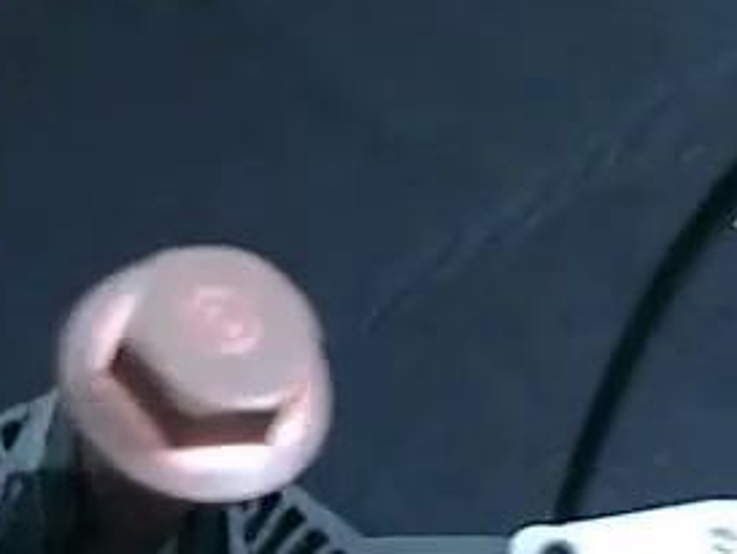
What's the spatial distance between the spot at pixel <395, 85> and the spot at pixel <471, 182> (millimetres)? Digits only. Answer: 41
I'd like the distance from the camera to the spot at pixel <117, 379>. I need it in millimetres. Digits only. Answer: 105
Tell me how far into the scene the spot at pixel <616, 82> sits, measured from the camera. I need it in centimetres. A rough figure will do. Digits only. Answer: 38
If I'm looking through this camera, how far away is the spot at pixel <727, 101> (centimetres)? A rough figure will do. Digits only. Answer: 39
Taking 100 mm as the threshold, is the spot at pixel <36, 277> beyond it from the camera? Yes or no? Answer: yes
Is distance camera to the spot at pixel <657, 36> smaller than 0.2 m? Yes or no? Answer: no
